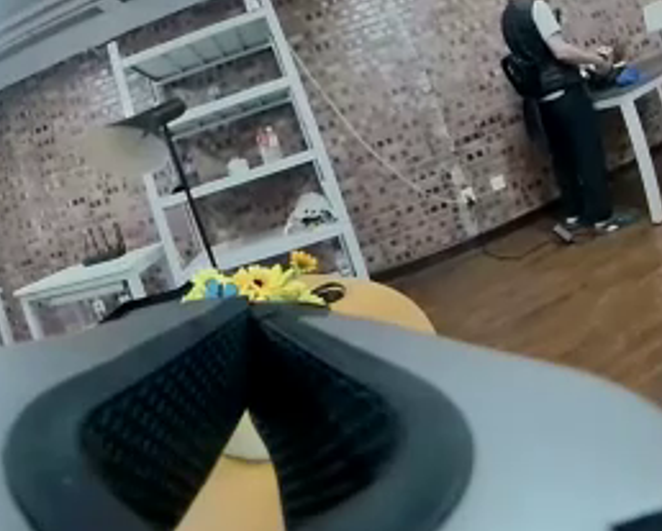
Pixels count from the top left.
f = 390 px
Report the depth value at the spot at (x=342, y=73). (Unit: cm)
238.1
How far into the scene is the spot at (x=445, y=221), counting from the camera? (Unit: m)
2.689
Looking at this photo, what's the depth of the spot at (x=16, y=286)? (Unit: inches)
108.4
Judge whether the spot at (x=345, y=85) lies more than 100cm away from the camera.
yes
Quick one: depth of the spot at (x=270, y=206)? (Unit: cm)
259.2
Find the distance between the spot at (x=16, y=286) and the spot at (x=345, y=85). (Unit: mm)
3125
